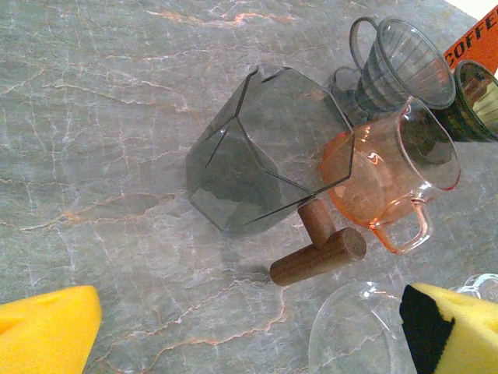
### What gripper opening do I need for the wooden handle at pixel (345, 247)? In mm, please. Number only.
18

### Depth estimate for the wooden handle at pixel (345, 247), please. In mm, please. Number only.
166

